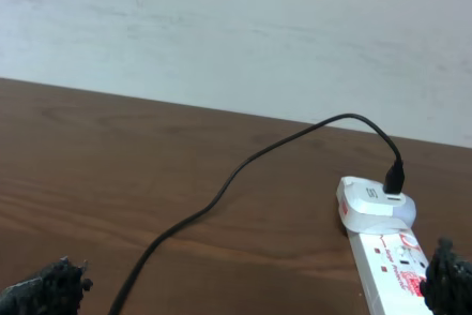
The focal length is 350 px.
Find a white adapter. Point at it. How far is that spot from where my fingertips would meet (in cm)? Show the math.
Where the fingertips would meet: at (243, 290), depth ≈ 9.5 cm
White adapter: at (377, 213), depth ≈ 32.6 cm
Forward = object depth − fingertip depth = 32.6 − 9.5 = 23.1 cm
Right of the fingertips ≈ 12.5 cm
Down from the fingertips ≈ 1.3 cm
Straight-line distance = √(forward² + right² + down²) = √(23.1² + 12.5² + 1.3²) = 26.3 cm
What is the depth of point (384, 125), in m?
0.613
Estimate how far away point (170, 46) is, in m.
0.571
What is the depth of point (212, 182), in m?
0.423
